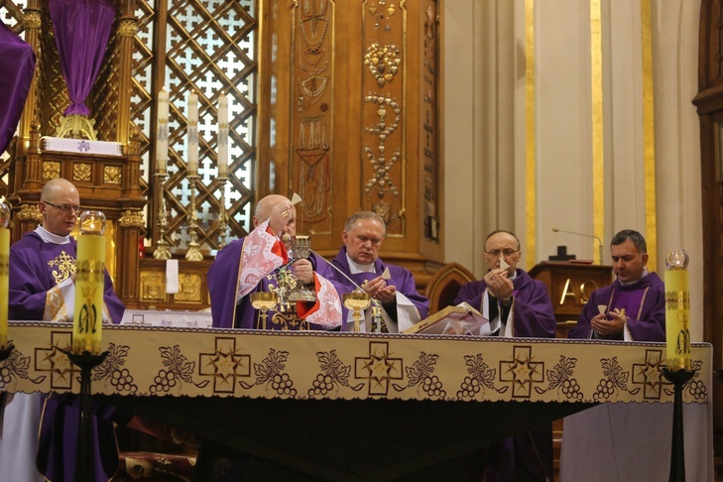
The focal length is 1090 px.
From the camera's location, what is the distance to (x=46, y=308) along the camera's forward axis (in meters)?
4.54

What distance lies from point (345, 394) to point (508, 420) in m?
0.72

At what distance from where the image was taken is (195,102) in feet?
25.5

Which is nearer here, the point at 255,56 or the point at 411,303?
the point at 411,303

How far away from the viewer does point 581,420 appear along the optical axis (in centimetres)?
500

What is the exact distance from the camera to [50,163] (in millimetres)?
7611

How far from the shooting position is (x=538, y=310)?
5.67 m

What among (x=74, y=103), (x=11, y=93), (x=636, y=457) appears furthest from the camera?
(x=74, y=103)

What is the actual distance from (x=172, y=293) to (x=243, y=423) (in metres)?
3.95

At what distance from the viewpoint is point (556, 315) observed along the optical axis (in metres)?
7.75

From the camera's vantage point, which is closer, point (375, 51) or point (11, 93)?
point (11, 93)

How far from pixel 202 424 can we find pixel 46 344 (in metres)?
0.62

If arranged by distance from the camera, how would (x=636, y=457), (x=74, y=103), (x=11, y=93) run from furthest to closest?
1. (x=74, y=103)
2. (x=636, y=457)
3. (x=11, y=93)

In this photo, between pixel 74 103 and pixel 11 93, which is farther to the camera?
pixel 74 103

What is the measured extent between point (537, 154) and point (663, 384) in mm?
5278

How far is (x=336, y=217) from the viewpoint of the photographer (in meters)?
8.26

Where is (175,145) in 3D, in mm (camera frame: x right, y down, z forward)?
(-1525, -783, 8949)

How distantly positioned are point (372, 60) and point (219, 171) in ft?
4.90

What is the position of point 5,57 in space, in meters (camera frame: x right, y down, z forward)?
(-1.12, -0.58, 3.43)

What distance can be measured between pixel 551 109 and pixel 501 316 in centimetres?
415

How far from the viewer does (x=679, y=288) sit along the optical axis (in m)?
3.84

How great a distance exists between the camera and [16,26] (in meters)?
8.67

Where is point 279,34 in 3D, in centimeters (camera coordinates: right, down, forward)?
(-67, -167, 884)
